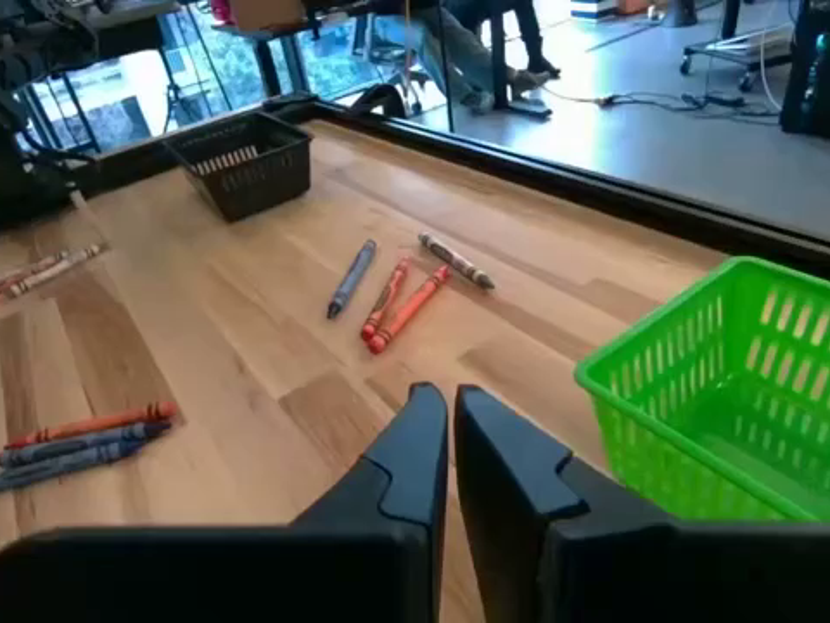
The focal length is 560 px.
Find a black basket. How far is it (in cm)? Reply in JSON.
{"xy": [215, 153], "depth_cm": 61.3}
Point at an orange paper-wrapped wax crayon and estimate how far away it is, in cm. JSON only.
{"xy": [158, 412], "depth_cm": 30.7}
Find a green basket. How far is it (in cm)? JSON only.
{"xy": [765, 390], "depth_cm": 25.2}
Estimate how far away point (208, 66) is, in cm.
303.9
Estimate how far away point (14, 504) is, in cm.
27.4
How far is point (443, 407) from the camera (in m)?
0.09
